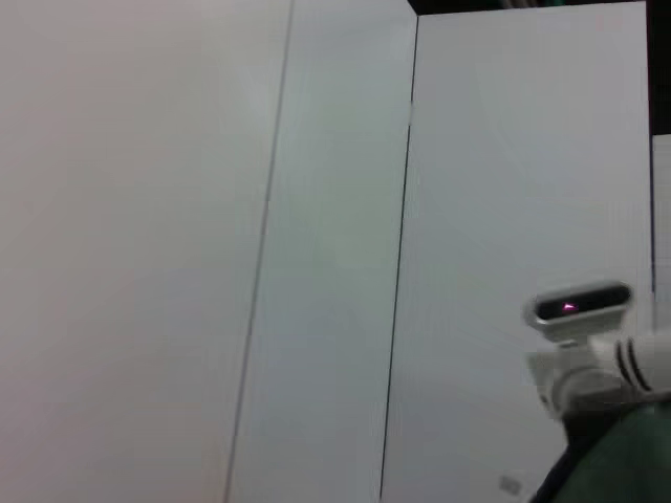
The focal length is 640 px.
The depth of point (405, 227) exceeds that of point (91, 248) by 0.559 meters.
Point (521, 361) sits 0.973 meters from the camera.
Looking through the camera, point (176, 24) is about 0.608 meters away.
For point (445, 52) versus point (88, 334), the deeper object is point (445, 52).
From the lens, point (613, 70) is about 1.052 meters away.
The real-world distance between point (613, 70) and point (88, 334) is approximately 0.925 meters.
